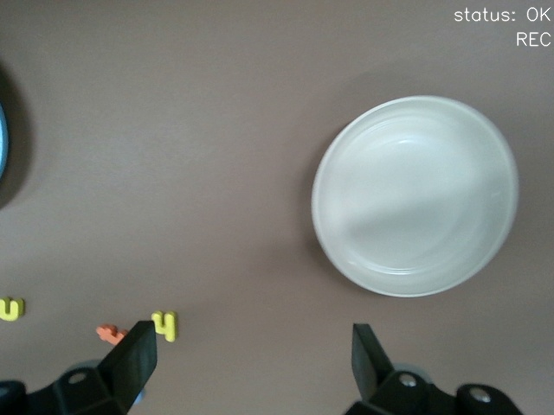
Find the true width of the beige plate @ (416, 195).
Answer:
20.1 cm
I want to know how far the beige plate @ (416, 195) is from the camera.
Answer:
34.3 cm
